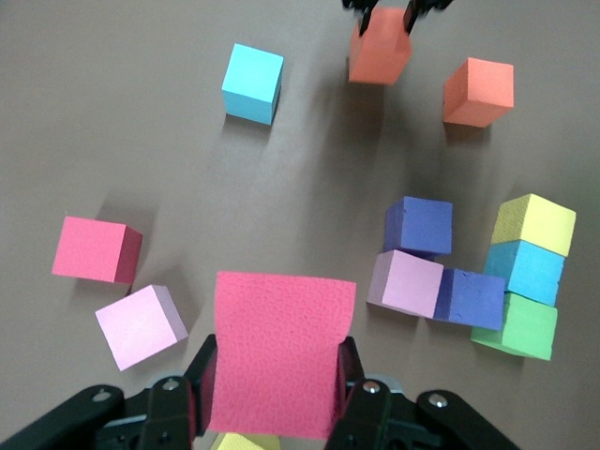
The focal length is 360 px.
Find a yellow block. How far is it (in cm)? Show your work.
Pixel: (530, 217)
Edges: (531, 243), (539, 197)
Size in the image = √((539 − 531)² + (243 − 197)²) = 47 px
Actual size ≈ 5.8 cm
Depth = focal length × actual size ÷ size in the image = 360 × 5.8 ÷ 47 = 44.4 cm
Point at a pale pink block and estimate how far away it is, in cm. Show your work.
Pixel: (142, 323)
Edges: (127, 296), (155, 353)
Size in the image = √((155 − 127)² + (353 − 296)²) = 64 px
Actual size ≈ 6.3 cm
Depth = focal length × actual size ÷ size in the image = 360 × 6.3 ÷ 64 = 35.4 cm
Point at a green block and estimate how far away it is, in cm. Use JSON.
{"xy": [526, 337], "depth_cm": 40.1}
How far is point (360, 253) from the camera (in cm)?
45.7
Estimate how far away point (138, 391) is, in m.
0.40
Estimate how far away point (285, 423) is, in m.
0.14
